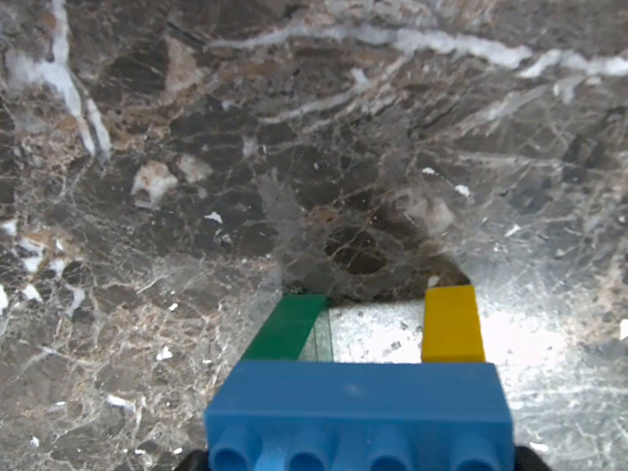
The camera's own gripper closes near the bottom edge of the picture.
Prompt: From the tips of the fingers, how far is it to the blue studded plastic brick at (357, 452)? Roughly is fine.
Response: Approximately 18 mm.

